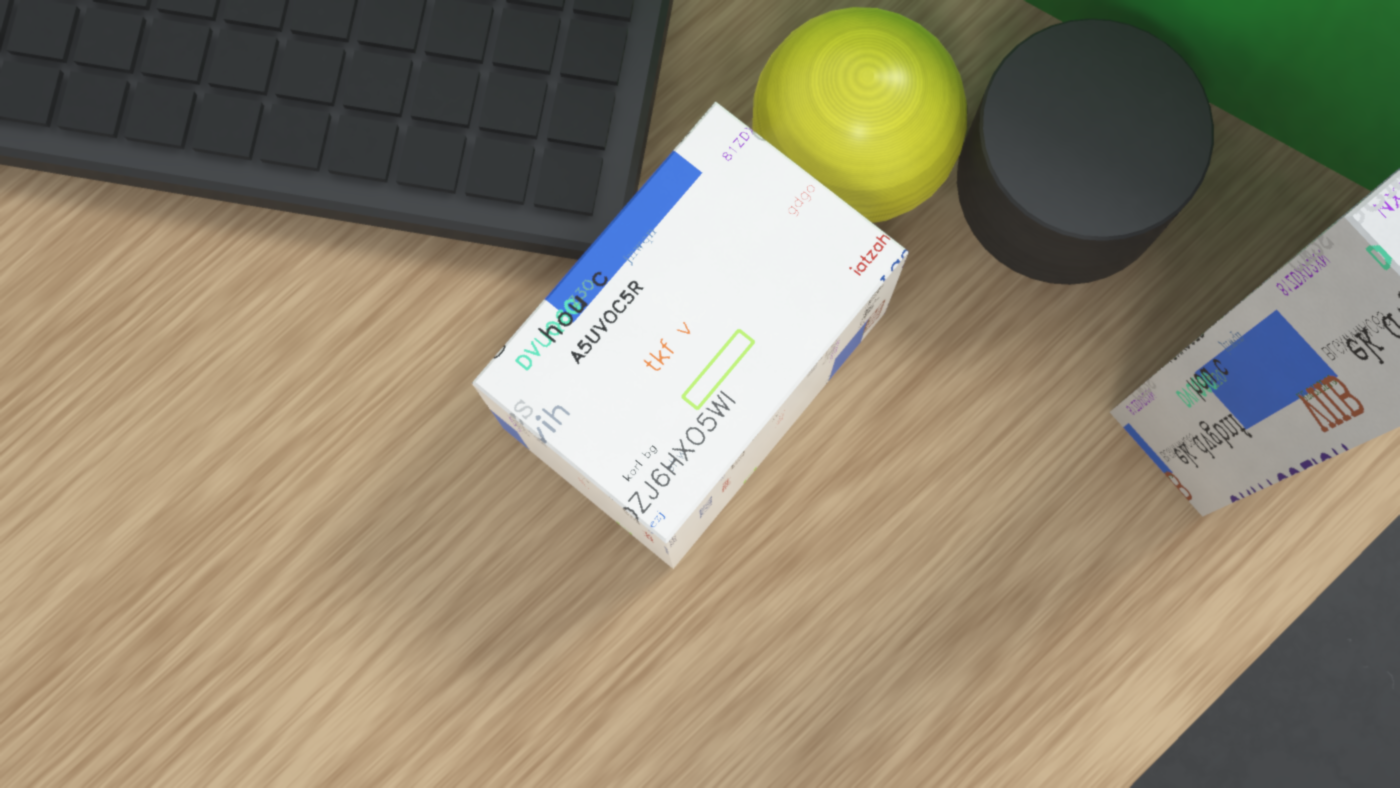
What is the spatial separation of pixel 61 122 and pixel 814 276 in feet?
0.706

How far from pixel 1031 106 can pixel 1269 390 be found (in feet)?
0.355

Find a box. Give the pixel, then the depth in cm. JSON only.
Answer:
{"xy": [693, 333], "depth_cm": 40.7}

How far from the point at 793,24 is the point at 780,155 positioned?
88mm

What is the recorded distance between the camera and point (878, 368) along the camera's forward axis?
469 millimetres

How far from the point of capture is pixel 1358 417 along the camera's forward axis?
33.8 centimetres

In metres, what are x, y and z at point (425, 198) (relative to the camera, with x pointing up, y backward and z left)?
(0.053, -0.466, 0.075)

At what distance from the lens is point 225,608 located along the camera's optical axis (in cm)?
45.8

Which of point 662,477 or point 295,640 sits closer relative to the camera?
point 662,477

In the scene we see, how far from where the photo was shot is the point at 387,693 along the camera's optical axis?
0.453 m

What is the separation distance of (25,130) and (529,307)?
14.7cm

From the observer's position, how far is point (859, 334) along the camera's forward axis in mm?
451

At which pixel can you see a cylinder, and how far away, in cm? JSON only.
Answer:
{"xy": [1083, 150], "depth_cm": 43.4}

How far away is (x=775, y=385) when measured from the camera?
0.405 metres

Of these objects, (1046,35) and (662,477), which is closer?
(662,477)

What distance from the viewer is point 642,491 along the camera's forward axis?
0.400 m

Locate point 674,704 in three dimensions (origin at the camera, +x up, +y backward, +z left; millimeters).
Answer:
(-82, -452, 7)

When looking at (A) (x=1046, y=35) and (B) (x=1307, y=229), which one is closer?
(A) (x=1046, y=35)

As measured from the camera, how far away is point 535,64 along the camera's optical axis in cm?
47.0
